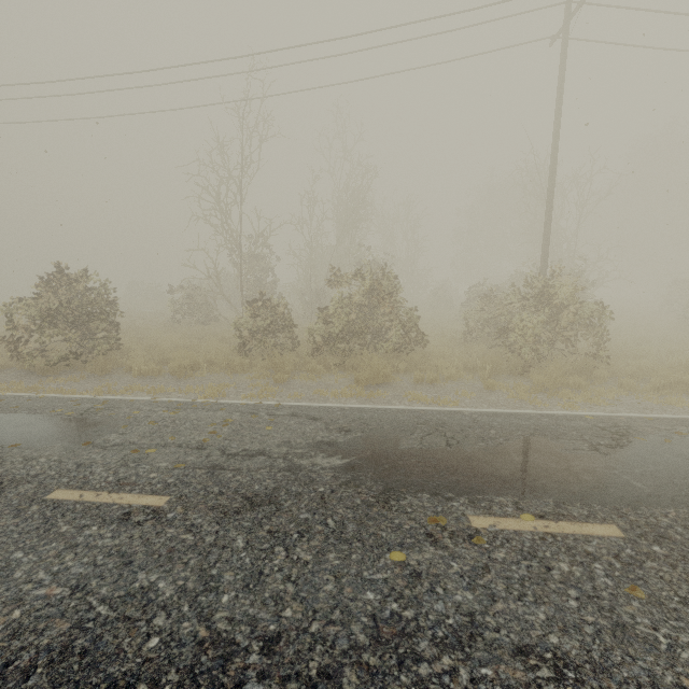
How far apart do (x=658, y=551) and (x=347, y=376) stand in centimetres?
744

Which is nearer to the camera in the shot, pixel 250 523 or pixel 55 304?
pixel 250 523

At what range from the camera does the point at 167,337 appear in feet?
47.3

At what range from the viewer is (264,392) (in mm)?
8812

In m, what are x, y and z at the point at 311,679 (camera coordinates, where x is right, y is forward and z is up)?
(-0.22, 2.29, -2.23)

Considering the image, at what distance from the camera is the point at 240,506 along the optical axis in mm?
3973

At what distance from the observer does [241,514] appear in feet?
12.6

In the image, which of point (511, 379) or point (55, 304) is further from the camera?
point (55, 304)

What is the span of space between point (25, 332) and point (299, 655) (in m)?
12.1

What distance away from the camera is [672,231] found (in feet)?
105

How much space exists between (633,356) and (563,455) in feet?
32.0

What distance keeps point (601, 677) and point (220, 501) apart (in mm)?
3658

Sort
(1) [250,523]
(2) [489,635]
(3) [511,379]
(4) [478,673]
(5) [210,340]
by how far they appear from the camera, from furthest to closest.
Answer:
(5) [210,340]
(3) [511,379]
(1) [250,523]
(2) [489,635]
(4) [478,673]

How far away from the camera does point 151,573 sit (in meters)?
3.10

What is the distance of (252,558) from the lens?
3254mm

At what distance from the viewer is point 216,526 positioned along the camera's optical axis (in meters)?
3.66

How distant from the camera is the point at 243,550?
3.34 metres

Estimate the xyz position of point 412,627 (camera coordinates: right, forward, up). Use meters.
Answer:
(0.52, 2.62, -2.15)

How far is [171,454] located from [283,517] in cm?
238

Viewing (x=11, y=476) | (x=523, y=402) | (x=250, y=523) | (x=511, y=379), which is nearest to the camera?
(x=250, y=523)

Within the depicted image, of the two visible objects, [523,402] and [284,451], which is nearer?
[284,451]

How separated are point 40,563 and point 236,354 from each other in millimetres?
8845
